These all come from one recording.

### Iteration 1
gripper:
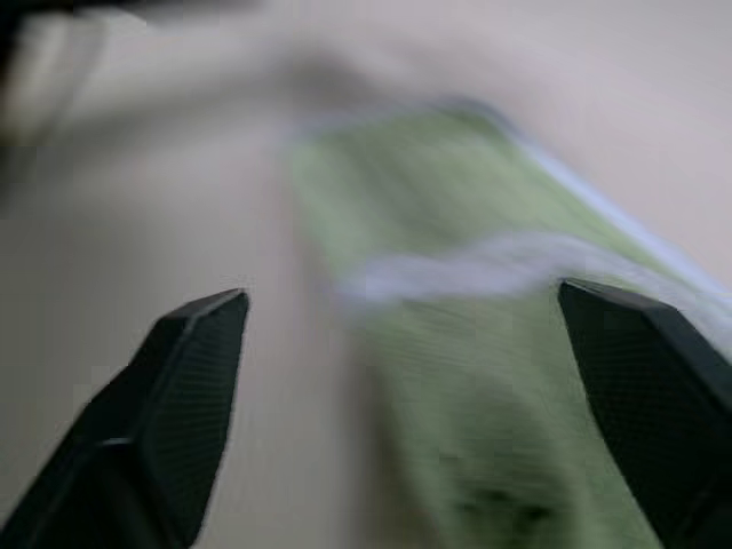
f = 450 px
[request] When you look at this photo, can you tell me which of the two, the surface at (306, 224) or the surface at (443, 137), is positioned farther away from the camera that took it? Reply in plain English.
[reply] Looking at the surface at (306, 224) and the surface at (443, 137), the one further back is the surface at (443, 137).
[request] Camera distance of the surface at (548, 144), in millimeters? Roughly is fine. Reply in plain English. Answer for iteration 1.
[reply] From the lens, the surface at (548, 144) is about 216 mm away.

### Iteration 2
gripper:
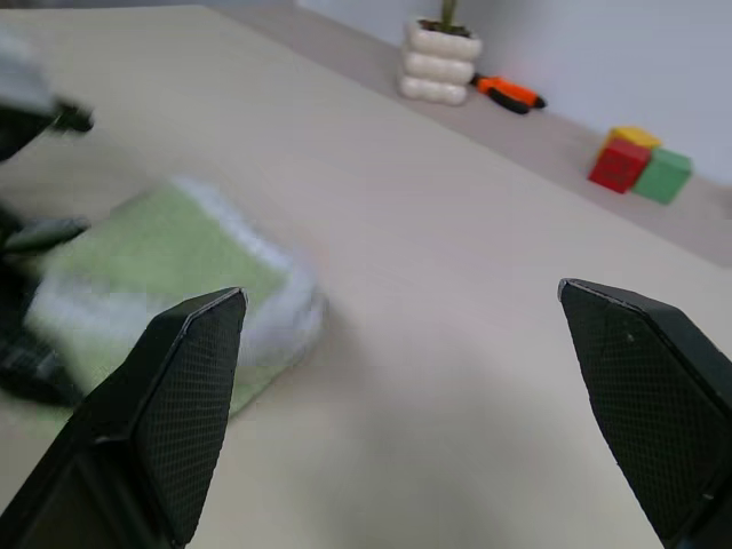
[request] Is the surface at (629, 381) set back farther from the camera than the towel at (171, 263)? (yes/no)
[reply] No.
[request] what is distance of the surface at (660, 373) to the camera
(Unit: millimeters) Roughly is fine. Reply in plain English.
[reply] The depth of the surface at (660, 373) is 68 mm.
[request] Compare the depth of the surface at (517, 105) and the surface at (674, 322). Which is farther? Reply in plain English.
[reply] Between the surface at (517, 105) and the surface at (674, 322), the greater distance from the camera belongs to the surface at (517, 105).

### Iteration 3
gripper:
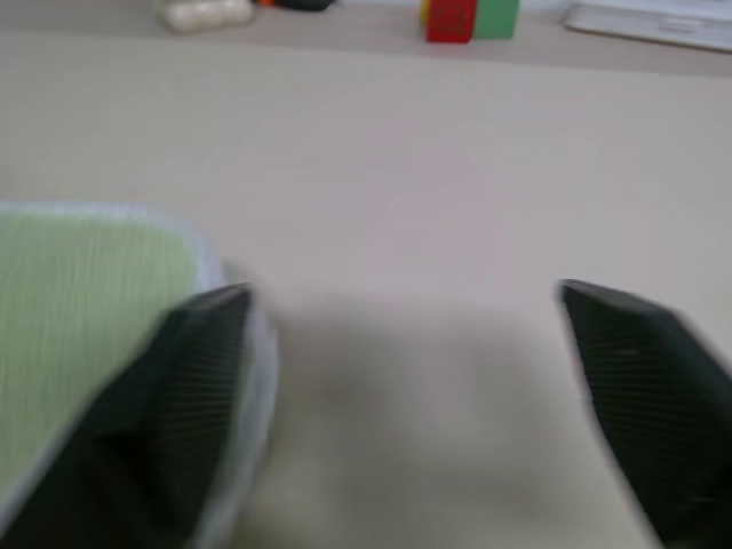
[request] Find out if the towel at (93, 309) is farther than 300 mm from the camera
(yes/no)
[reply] No.
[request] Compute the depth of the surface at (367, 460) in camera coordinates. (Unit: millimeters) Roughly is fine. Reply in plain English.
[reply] The estimated depth of the surface at (367, 460) from the camera is 111 mm.
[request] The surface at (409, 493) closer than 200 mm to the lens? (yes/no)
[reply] Yes.
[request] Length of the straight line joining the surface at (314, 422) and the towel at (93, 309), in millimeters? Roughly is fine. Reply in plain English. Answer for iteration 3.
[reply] The distance from the surface at (314, 422) to the towel at (93, 309) is 62 mm.
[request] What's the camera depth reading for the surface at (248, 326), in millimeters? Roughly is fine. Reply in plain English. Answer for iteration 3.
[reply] The distance between the lens and the surface at (248, 326) is 96 mm.
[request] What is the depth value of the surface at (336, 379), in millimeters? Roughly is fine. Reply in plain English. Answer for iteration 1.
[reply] The range from the camera to the surface at (336, 379) is 133 mm.
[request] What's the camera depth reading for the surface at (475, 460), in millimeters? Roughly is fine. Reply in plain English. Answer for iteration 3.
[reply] By my estimate, the surface at (475, 460) is 108 mm from the camera.
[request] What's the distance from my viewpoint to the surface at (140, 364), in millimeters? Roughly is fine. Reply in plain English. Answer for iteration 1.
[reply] By my estimate, the surface at (140, 364) is 65 mm from the camera.
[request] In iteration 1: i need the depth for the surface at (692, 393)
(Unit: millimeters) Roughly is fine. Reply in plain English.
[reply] The surface at (692, 393) lies at roughly 60 mm from the camera.
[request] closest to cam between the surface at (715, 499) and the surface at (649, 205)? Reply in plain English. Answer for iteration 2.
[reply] Between the surface at (649, 205) and the surface at (715, 499), the nearer to the camera turns out to be the surface at (715, 499).
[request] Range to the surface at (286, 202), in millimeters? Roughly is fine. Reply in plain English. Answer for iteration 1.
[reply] Relative to the camera, the surface at (286, 202) sits at a depth of 203 mm.
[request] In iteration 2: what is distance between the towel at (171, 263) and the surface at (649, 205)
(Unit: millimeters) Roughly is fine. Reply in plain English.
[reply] The straight-line distance between the towel at (171, 263) and the surface at (649, 205) is 438 mm.
